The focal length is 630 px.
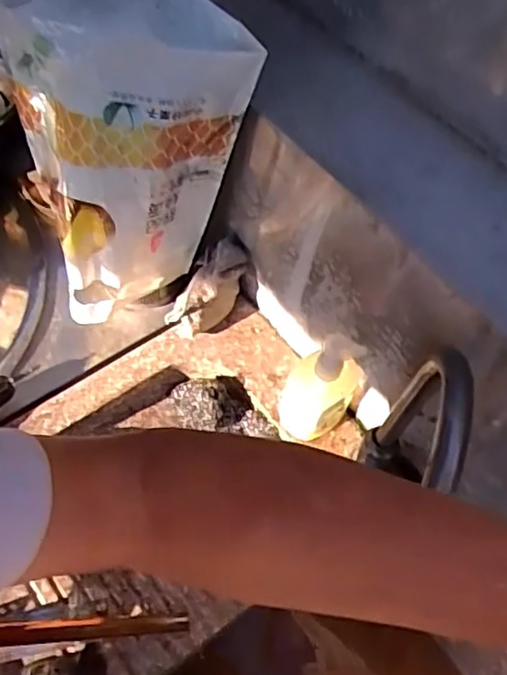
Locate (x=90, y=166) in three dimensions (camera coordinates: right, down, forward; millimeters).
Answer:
(-154, -162, 582)

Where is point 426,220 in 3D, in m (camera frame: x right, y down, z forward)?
(0.159, -0.109, 0.585)

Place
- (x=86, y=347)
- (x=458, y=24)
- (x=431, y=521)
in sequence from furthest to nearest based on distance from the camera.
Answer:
1. (x=86, y=347)
2. (x=458, y=24)
3. (x=431, y=521)

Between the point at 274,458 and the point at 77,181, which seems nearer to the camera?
the point at 274,458

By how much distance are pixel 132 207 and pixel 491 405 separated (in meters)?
0.381

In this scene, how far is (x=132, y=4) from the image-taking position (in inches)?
19.80

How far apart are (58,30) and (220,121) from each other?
0.159 m

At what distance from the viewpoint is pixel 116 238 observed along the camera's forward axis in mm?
657

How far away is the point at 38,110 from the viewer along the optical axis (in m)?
0.570

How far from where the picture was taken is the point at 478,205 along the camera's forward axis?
563 mm

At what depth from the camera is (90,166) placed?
1.910 ft

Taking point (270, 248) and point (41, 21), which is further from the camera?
point (270, 248)

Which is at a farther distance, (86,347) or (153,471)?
(86,347)

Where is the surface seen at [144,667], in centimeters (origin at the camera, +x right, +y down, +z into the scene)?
(-11.0, 33.2, 64.9)

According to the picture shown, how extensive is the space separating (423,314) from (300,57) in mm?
282

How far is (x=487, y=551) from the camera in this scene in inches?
9.43

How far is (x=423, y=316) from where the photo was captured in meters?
0.567

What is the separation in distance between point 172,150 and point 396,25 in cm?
22.9

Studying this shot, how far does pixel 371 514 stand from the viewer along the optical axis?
0.268 metres

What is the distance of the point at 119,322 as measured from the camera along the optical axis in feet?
2.658

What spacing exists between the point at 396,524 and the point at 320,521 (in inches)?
1.23

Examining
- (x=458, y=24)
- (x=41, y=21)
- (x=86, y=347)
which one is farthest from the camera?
(x=86, y=347)

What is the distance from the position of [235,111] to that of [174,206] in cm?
13.6
